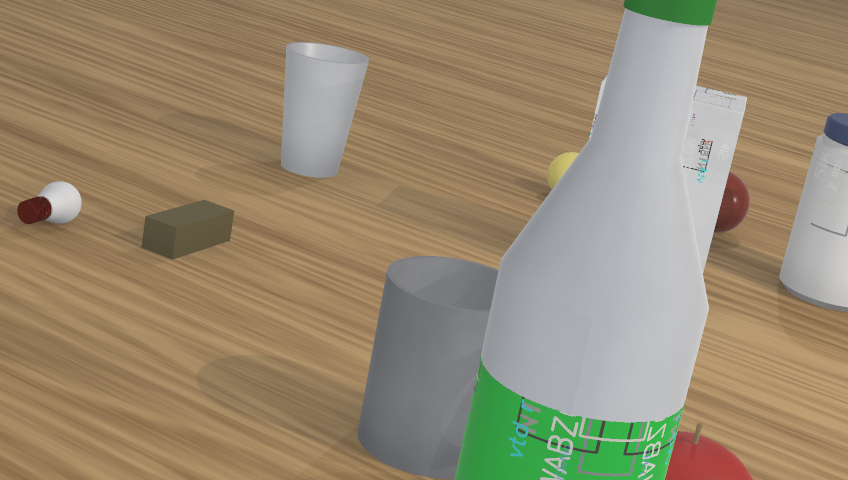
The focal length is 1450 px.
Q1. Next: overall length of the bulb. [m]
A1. ~0.044 metres.

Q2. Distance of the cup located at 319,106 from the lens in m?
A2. ~1.211 metres.

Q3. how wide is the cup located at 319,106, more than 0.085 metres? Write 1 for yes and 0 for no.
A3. 0

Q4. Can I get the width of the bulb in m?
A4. ~0.026 metres.

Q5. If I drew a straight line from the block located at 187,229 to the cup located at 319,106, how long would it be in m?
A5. ~0.252 metres.

